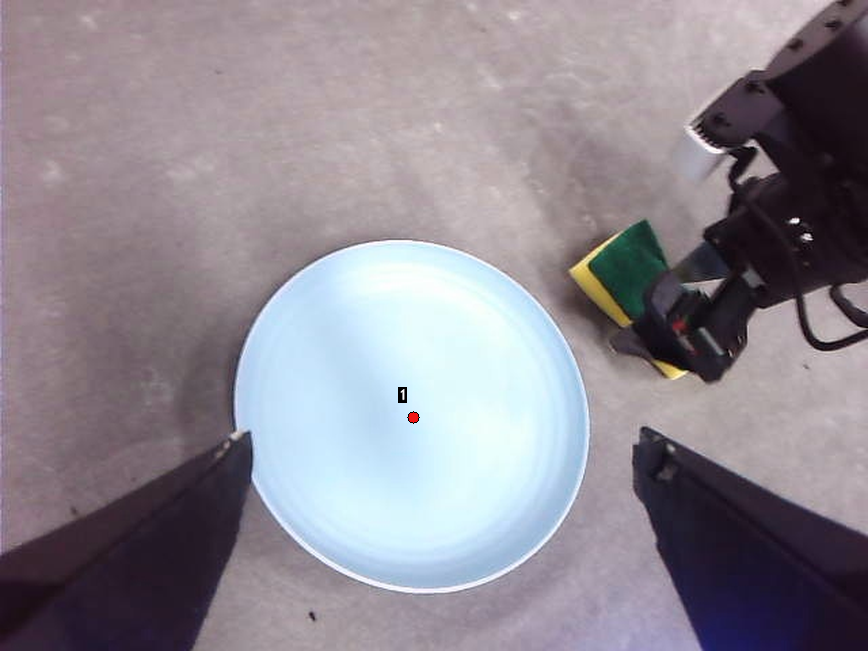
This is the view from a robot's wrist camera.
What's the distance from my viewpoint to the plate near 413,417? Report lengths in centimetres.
Roughly 36 centimetres from the viewpoint.
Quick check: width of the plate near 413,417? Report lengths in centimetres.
Roughly 20 centimetres.
